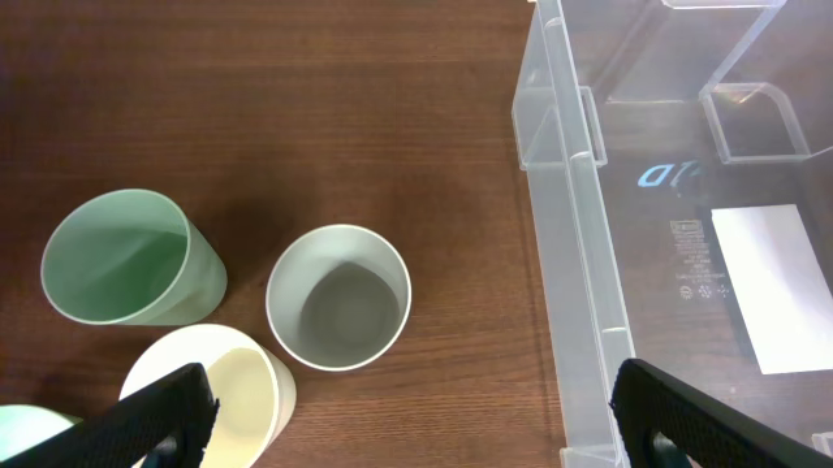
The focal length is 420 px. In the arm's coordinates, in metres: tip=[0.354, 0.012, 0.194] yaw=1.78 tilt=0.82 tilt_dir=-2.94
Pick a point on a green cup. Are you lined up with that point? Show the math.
Green cup: at (124, 258)
Where the gripper would land if lowered vertically: (410, 391)
Error right in the picture: about -0.191 m
Error up in the picture: about 0.081 m
Picture right, in the arm's axes = (cos(yaw), sin(yaw)) = (cos(1.78), sin(1.78)) = (-0.208, 0.978)
Picture up, in the arm's axes = (-sin(yaw), cos(yaw)) = (-0.978, -0.208)
Move = error right * picture right + error up * picture up = -0.191 * (-0.208, 0.978) + 0.081 * (-0.978, -0.208) = (-0.039, -0.204) m
Target = tip + move = (0.354, 0.012) + (-0.039, -0.204) = (0.315, -0.192) m
Length of the move = sqrt((-0.039)^2 + (-0.204)^2) = 0.208 m
Lined up (within 0.02 m)? 0.208 >= 0.02, so no
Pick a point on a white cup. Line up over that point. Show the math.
White cup: at (340, 298)
Where the gripper would land if lowered vertically: (410, 391)
Error right in the picture: about -0.052 m
Error up in the picture: about 0.062 m
Picture right, in the arm's axes = (cos(yaw), sin(yaw)) = (cos(1.78), sin(1.78)) = (-0.208, 0.978)
Picture up, in the arm's axes = (-sin(yaw), cos(yaw)) = (-0.978, -0.208)
Move = error right * picture right + error up * picture up = -0.052 * (-0.208, 0.978) + 0.062 * (-0.978, -0.208) = (-0.050, -0.064) m
Target = tip + move = (0.354, 0.012) + (-0.050, -0.064) = (0.304, -0.052) m
Length of the move = sqrt((-0.050)^2 + (-0.064)^2) = 0.081 m
Lined up to begin with (within 0.02 m)? 0.081 >= 0.02, so no
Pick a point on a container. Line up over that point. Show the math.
Container: at (651, 261)
Where the gripper would land if lowered vertically: (410, 391)
Error right in the picture: about 0.180 m
Error up in the picture: about 0.094 m
Picture right, in the arm's axes = (cos(yaw), sin(yaw)) = (cos(1.78), sin(1.78)) = (-0.208, 0.978)
Picture up, in the arm's axes = (-sin(yaw), cos(yaw)) = (-0.978, -0.208)
Move = error right * picture right + error up * picture up = 0.180 * (-0.208, 0.978) + 0.094 * (-0.978, -0.208) = (-0.129, 0.156) m
Target = tip + move = (0.354, 0.012) + (-0.129, 0.156) = (0.225, 0.168) m
Length of the move = sqrt((-0.129)^2 + 0.156^2) = 0.202 m
Lined up to begin with (within 0.02 m)? 0.202 >= 0.02, so no
